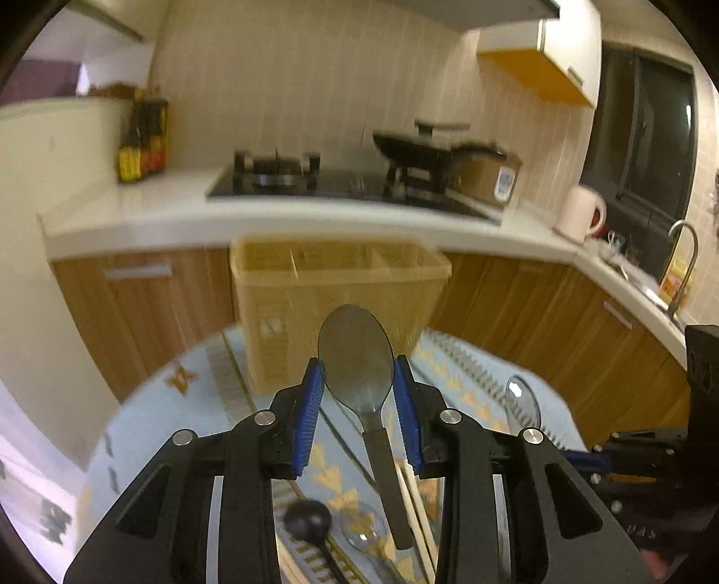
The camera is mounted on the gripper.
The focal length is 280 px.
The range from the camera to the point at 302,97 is 29.5 in.
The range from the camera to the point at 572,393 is 31.2 in.
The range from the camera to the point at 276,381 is 10.2 in.
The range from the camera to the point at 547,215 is 45.3 in.
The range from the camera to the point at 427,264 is 10.8 in.
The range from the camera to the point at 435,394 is 3.7 in.
